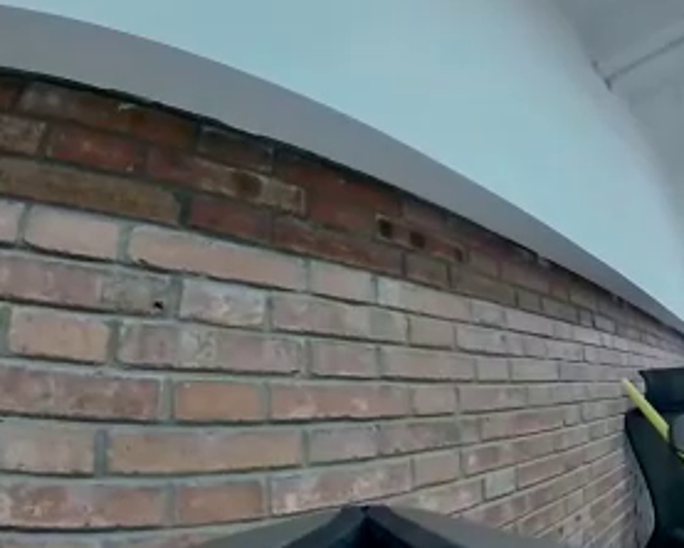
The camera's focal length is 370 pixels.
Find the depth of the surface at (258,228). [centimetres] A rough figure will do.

51

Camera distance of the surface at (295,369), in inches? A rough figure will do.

19

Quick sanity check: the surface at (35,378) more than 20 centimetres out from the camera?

Yes.

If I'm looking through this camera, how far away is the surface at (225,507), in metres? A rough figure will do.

0.37

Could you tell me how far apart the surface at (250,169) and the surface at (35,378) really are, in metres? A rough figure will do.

0.38

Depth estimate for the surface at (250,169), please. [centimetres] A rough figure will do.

53

